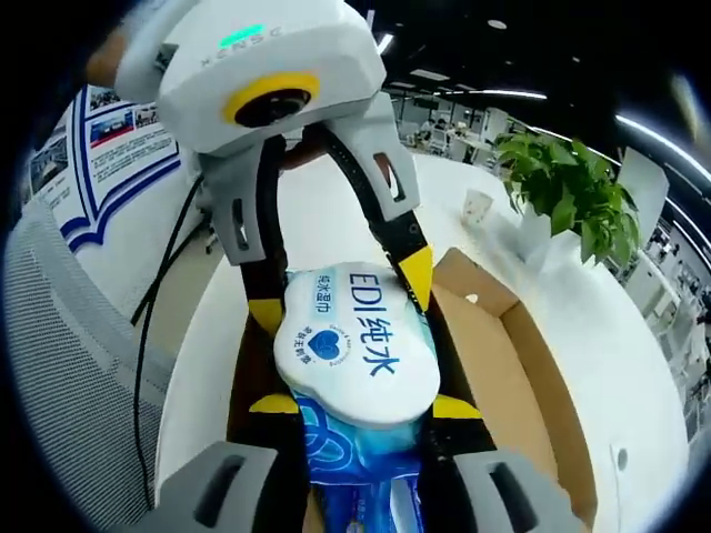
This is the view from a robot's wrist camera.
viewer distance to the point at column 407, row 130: 468cm.
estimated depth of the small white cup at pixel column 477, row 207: 50cm.
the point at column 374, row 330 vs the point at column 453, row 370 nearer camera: The point at column 374, row 330.
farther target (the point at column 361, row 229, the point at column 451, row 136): The point at column 451, row 136.
